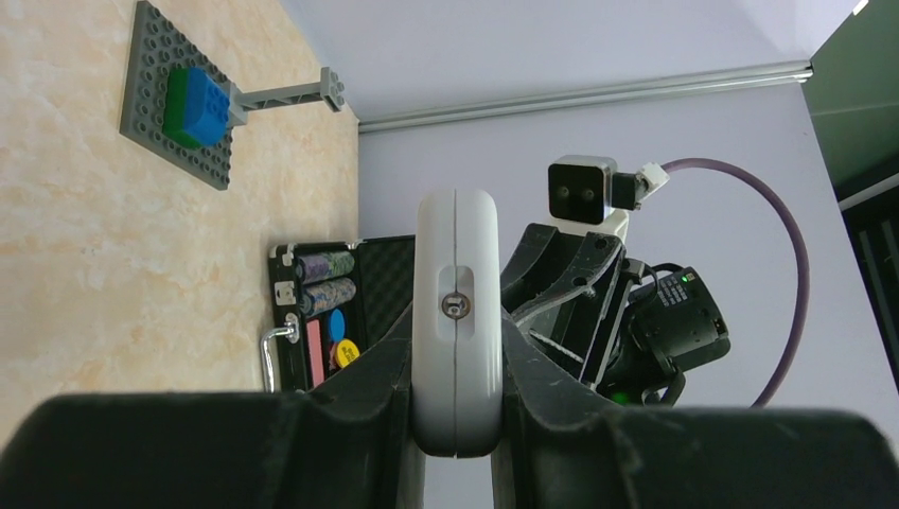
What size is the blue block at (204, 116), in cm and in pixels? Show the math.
Real size ≈ 6.0 cm
Opposite edges: (202, 144), (209, 78)
Size in pixels = √((209 − 202)² + (144 − 78)²) = 66 px
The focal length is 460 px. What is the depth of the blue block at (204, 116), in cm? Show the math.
Distance from the camera = focal length × real size / size in pixels = 460 × 6.0 / 66 = 41.8 cm
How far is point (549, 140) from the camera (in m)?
0.98
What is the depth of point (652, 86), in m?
0.95
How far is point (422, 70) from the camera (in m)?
0.89
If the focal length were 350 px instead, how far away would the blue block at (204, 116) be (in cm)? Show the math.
Distance from the camera = focal length × real size / size in pixels = 350 × 6.0 / 66 = 31.8 cm
